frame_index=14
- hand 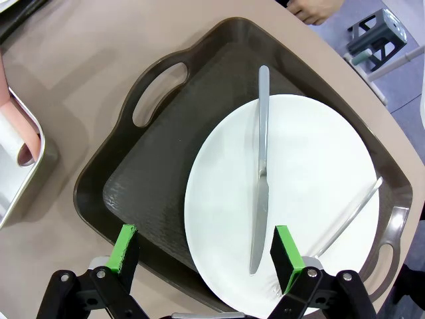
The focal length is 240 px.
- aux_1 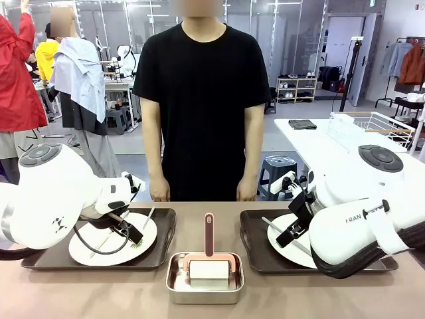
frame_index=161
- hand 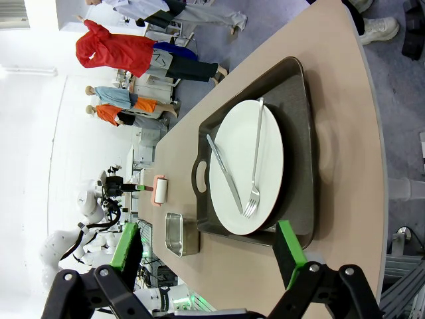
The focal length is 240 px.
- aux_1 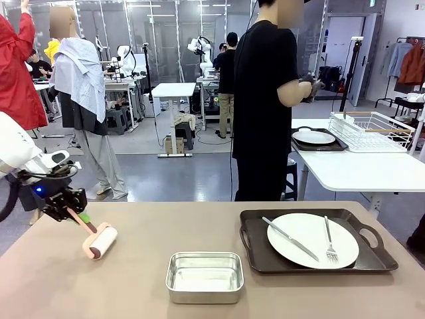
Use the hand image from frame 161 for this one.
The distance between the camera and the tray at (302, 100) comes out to 354 millimetres.
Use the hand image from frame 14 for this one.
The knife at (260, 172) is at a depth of 246 millimetres.
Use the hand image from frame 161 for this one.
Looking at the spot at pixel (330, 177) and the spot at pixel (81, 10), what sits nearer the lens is the spot at pixel (330, 177).
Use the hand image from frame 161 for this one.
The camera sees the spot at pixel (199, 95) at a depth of 3240 millimetres.
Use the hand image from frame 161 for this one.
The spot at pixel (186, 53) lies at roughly 2731 millimetres from the camera.
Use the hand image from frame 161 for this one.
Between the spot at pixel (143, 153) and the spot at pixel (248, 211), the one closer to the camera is the spot at pixel (248, 211).
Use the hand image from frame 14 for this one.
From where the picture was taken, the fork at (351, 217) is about 262 millimetres away.
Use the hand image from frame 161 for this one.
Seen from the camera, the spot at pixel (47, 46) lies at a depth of 2707 millimetres.
